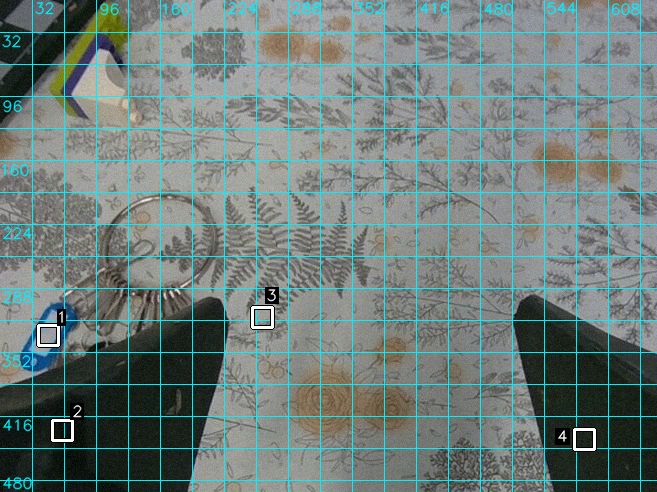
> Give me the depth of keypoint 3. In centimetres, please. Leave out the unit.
36.4
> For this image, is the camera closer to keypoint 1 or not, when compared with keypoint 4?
No.
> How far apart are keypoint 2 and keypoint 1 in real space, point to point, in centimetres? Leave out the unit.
32.5
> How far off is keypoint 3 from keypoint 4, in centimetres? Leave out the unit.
28.3
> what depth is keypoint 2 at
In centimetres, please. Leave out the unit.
7.6
